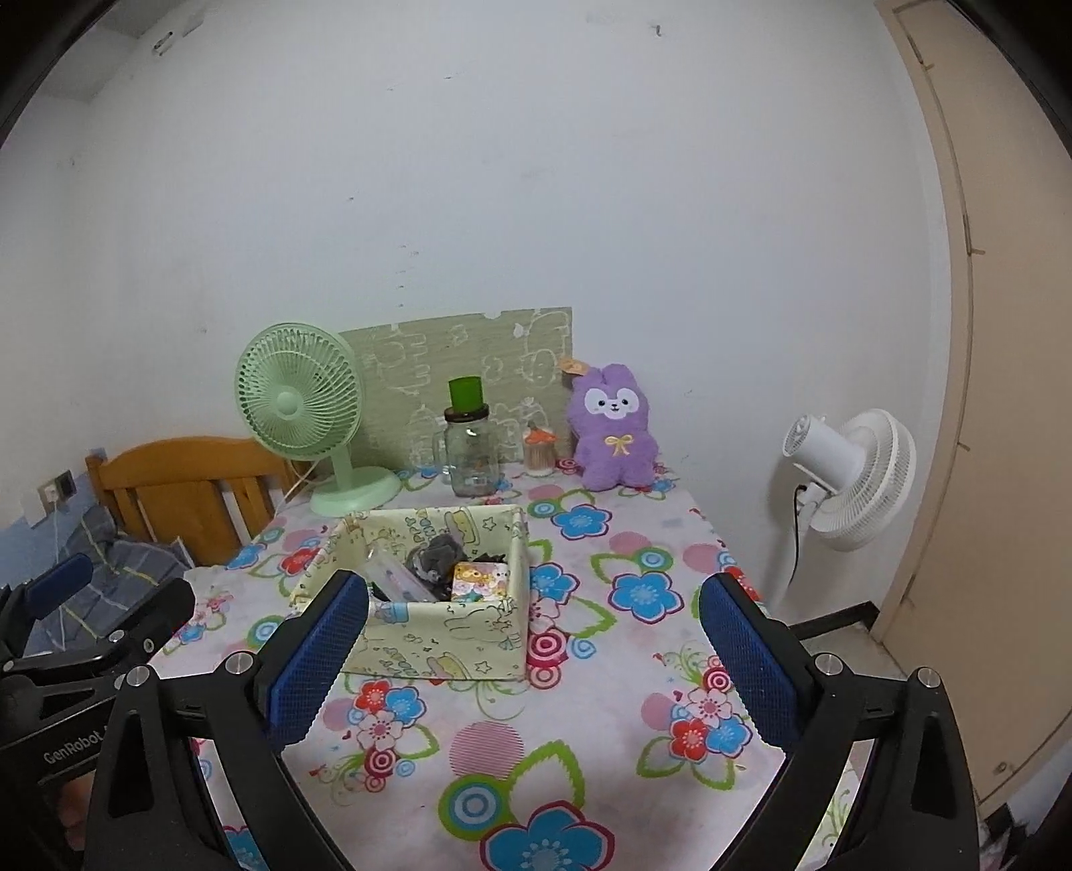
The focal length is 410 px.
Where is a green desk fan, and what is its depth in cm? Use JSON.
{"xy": [299, 391], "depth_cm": 50.9}
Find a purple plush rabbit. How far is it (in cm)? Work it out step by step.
Position in the image: (608, 407)
Opposite edges: (576, 435), (648, 421)
Span in the image = sqrt((648 - 576)**2 + (435 - 421)**2) = 73 px
True span ~ 12.2 cm
Depth = focal length * true span / span in the image = 410 * 12.2 / 73 = 68.5 cm
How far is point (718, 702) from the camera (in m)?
0.28
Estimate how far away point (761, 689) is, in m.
0.07
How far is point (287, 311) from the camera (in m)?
0.68
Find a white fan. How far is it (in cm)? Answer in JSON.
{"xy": [861, 470], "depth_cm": 58.5}
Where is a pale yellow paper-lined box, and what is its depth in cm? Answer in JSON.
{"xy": [407, 639], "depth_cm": 30.3}
